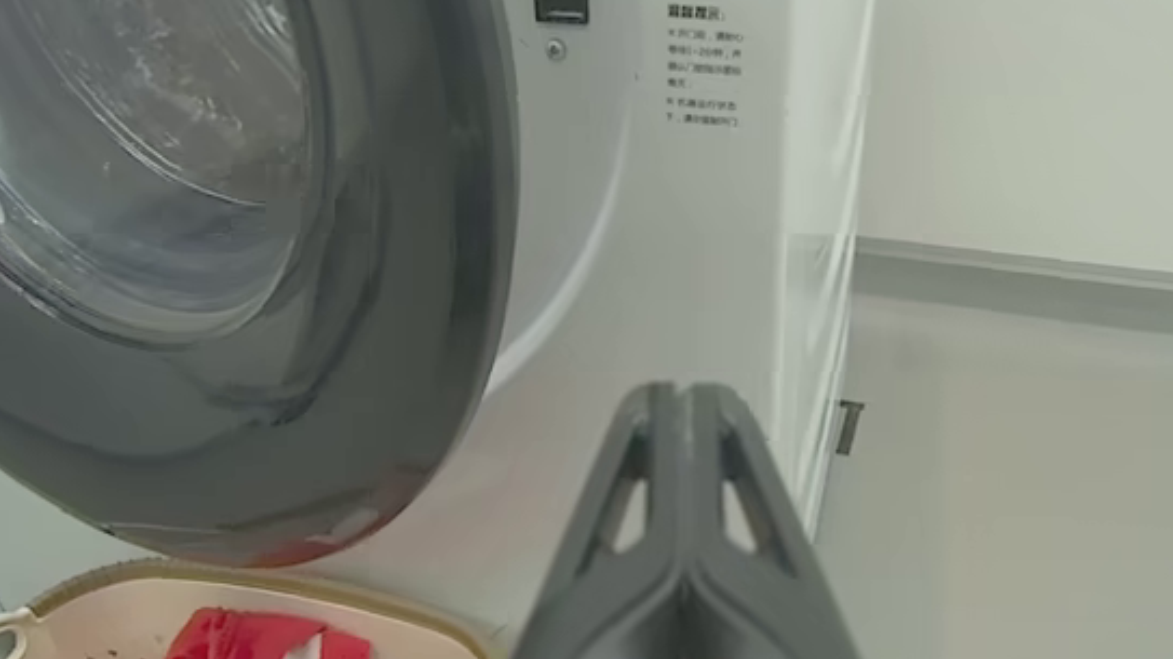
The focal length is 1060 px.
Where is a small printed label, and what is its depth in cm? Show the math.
Pixel: (707, 46)
Edges: (704, 3), (704, 128)
Span in the image = 128 - 3 = 125 px
True span ~ 4.5 cm
Distance from the camera = focal length * true span / span in the image = 1060 * 4.5 / 125 = 38.2 cm
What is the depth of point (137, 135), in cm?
51.2
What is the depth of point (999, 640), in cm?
74.6
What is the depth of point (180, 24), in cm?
47.7
